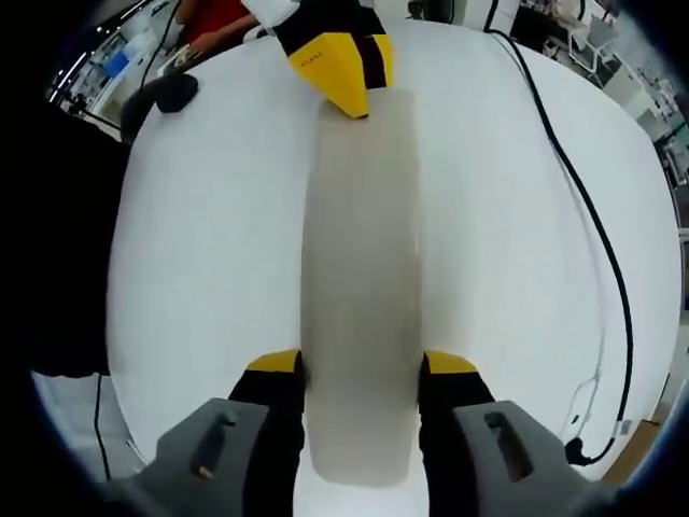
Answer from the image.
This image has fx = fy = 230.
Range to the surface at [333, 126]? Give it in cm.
11.2 cm
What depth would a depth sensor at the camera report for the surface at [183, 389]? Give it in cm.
12.7 cm
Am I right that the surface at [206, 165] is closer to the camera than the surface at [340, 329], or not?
no
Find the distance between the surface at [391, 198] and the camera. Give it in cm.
10.5 cm
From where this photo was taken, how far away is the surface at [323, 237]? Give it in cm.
10.6 cm
